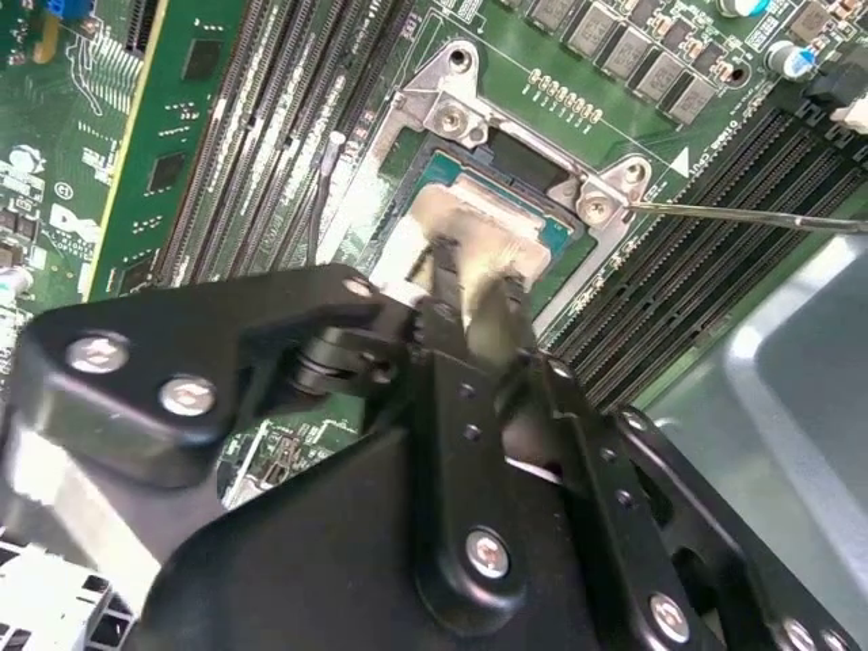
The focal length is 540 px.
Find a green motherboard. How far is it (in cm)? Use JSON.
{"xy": [167, 125], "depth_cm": 12.2}
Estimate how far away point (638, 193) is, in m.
0.149
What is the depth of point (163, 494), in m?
0.063
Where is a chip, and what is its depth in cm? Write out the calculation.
Position in the image: (167, 168)
Opposite edges: (158, 191), (173, 153)
Apparent span = √((173 − 158)² + (191 − 153)²) = 41 px
Real span ≈ 1.1 cm
Distance from the camera = focal length × real span ÷ apparent span = 540 × 1.1 ÷ 41 = 14.5 cm
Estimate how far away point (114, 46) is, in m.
0.134
